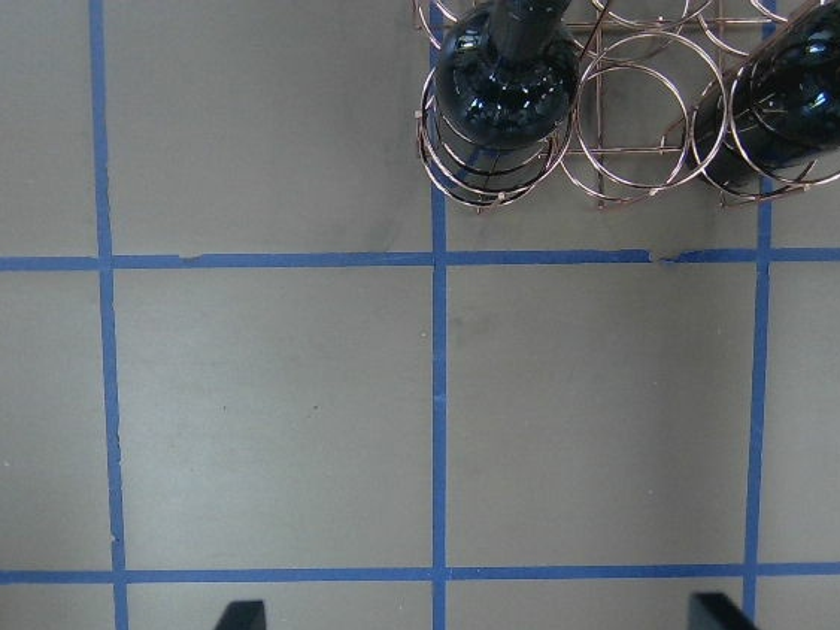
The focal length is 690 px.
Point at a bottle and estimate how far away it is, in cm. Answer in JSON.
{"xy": [505, 70], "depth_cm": 31.7}
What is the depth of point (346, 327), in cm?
51.6
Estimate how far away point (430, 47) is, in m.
0.495
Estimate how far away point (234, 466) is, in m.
0.526
